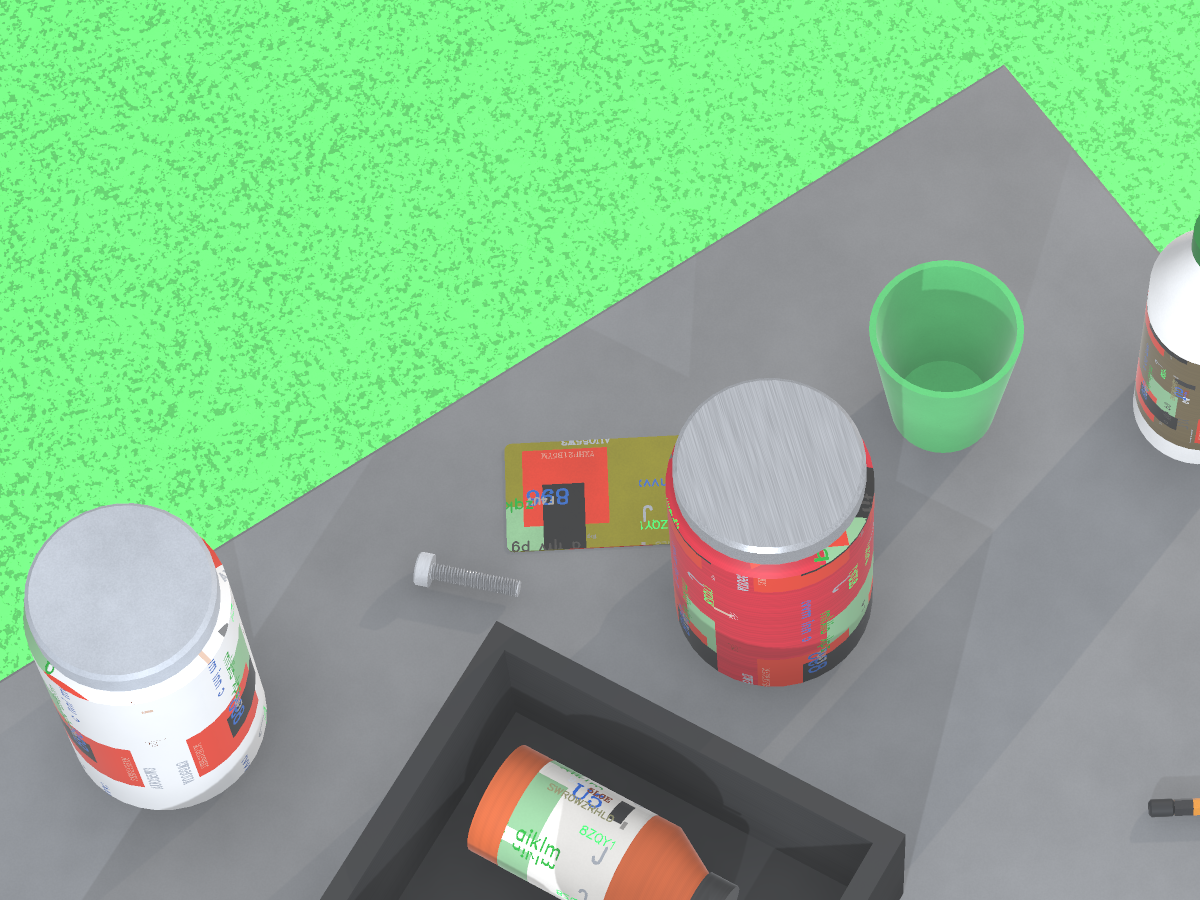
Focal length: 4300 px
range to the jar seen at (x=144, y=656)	1.8 meters.
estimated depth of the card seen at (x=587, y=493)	2.0 meters.
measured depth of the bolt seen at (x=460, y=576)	1.9 meters.
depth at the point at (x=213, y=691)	1.8 meters.
